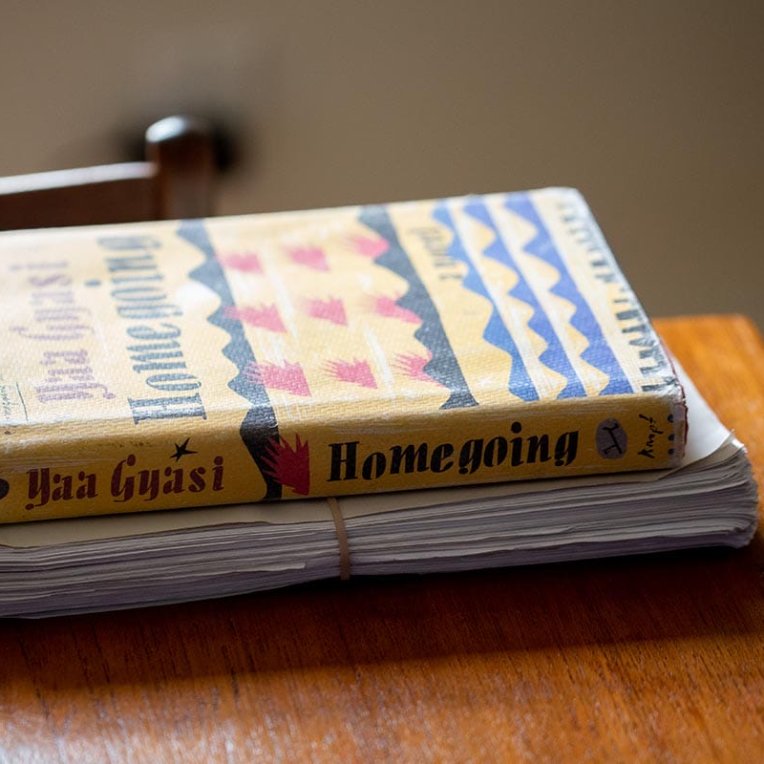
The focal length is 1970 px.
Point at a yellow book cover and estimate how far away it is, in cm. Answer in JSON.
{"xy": [287, 354], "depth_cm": 66.3}
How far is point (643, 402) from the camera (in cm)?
63.8
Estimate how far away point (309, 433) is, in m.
0.625
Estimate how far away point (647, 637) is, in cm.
63.2
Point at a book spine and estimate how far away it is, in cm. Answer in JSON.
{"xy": [311, 458], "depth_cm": 62.7}
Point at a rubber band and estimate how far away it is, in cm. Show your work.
Location: (340, 539)
Edge pixels: (333, 496), (347, 579)
Span in the image = √((347 - 333)² + (579 - 496)²) = 84 px
Actual span ≈ 2.7 cm
Distance from the camera = focal length × actual span / span in the image = 1970 × 2.7 / 84 = 63.3 cm
